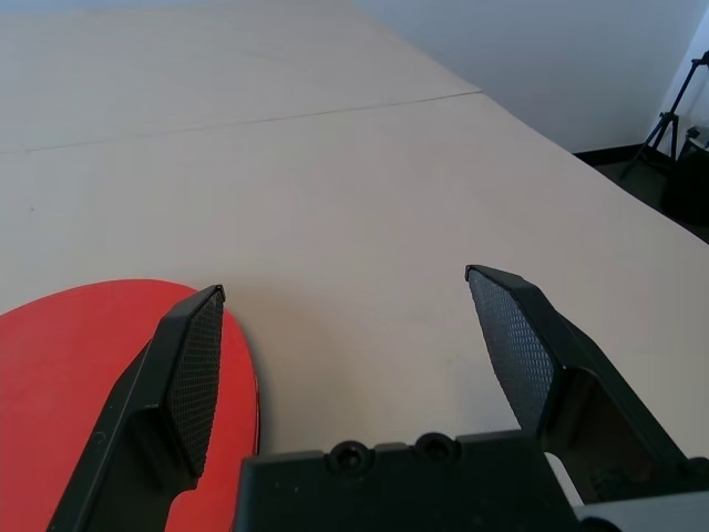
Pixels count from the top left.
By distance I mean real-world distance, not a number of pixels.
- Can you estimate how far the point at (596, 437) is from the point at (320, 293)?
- Estimated: 16.6 cm.
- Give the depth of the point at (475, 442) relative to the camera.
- Maybe 6.6 cm.
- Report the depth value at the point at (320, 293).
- Roughly 23.6 cm from the viewpoint.
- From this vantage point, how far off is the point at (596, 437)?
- Depth: 8.4 cm.
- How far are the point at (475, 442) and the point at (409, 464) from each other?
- They're about 1.1 cm apart.
